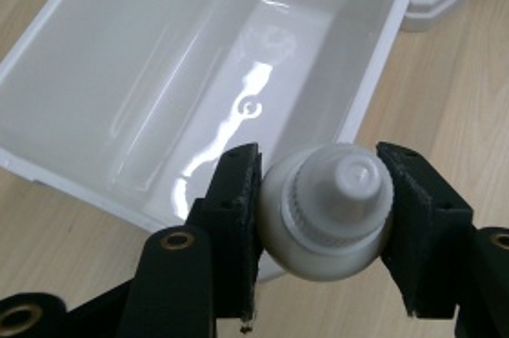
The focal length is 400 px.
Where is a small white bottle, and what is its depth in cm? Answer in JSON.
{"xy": [328, 188], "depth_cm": 7.7}
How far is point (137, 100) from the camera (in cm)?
31.8
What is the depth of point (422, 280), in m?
0.077
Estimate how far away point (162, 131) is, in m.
0.325
